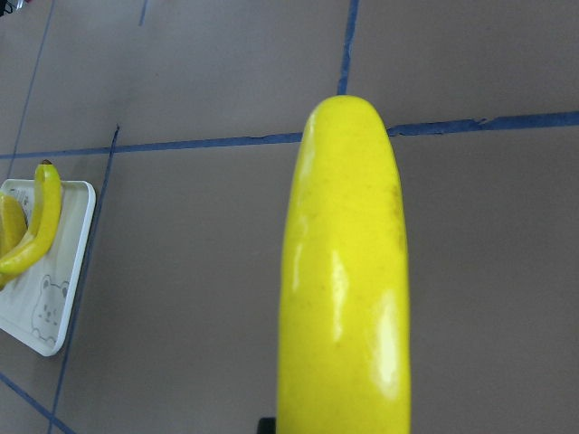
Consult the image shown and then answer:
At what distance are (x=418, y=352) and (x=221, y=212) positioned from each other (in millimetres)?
257

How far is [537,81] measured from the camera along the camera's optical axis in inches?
11.84

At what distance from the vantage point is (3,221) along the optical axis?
759 mm

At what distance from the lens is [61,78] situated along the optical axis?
822 millimetres

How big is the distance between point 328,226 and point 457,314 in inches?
8.20

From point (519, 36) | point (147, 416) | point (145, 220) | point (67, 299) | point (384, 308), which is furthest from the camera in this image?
point (67, 299)

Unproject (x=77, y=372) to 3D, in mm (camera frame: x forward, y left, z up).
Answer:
(581, 297, -219)

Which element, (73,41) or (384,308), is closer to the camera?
(384,308)

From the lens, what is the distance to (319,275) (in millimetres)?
131

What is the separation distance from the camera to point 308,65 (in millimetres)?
436

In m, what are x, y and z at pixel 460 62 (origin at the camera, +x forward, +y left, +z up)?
(0.339, -0.137, 0.124)

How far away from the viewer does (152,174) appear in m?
0.57

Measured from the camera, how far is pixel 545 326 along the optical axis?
0.27 metres

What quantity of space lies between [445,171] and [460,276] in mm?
82

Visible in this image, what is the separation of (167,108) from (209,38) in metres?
0.11

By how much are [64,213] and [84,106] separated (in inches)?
7.64

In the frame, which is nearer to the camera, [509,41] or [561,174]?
[561,174]

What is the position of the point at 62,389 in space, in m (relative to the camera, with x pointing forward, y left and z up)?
(0.595, 0.325, -0.248)

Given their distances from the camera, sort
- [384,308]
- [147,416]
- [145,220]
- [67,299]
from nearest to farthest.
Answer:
1. [384,308]
2. [147,416]
3. [145,220]
4. [67,299]

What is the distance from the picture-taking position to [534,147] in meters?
0.29

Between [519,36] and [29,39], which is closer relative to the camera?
[519,36]

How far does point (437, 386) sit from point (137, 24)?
0.67 m

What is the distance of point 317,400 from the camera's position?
0.12m
